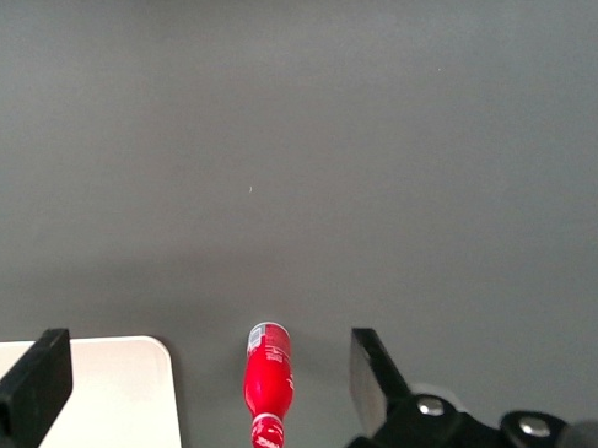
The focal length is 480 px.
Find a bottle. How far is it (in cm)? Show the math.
Position in the image: (269, 373)
Edges: (243, 389), (292, 389)
Size in pixels = 292 - 243 = 49 px
Physical size ≈ 5.0 cm
Distance = focal length · physical size / size in pixels = 480 · 5.0 / 49 = 49.0 cm
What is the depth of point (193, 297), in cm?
59.0
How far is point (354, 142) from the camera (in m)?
0.555
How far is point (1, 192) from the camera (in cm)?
59.0
